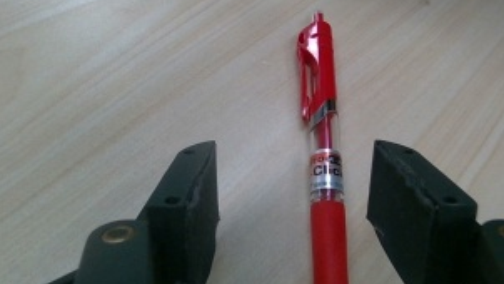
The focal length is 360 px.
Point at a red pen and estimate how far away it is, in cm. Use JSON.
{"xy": [316, 50], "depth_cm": 15.8}
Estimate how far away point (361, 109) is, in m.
0.16
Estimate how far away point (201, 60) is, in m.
0.16
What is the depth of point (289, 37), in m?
0.17
